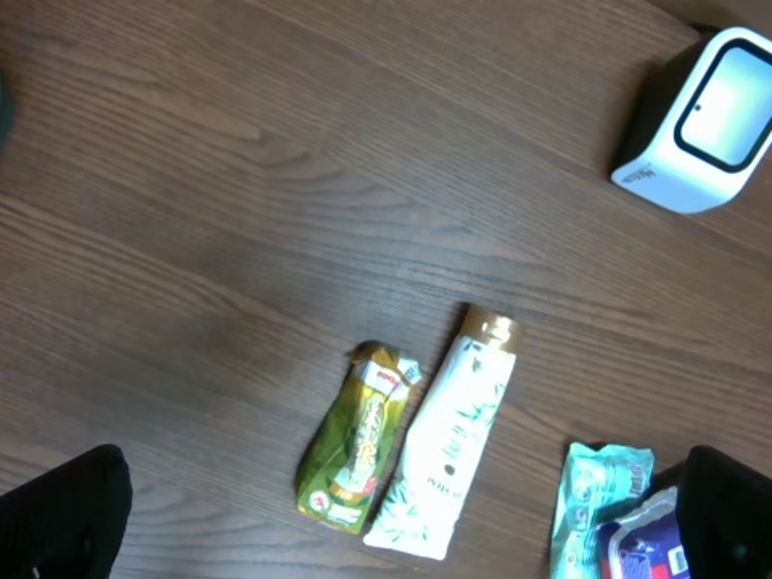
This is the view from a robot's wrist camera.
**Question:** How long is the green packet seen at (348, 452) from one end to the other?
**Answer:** Around 0.136 meters, longest side.

